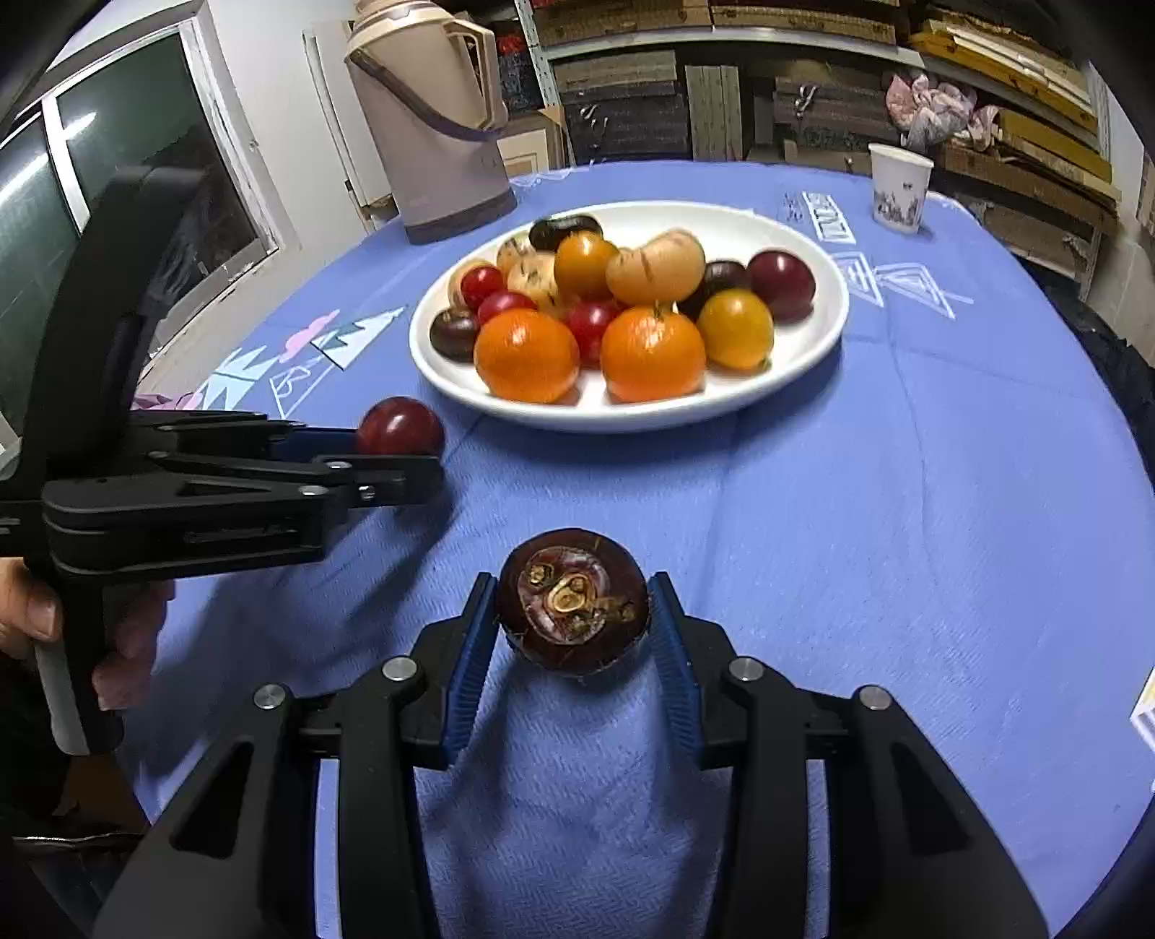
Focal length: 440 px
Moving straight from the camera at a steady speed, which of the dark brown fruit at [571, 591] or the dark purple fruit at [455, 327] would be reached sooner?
the dark brown fruit
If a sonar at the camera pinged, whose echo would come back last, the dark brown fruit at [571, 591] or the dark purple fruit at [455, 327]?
the dark purple fruit
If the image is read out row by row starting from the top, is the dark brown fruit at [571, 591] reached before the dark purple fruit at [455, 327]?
no
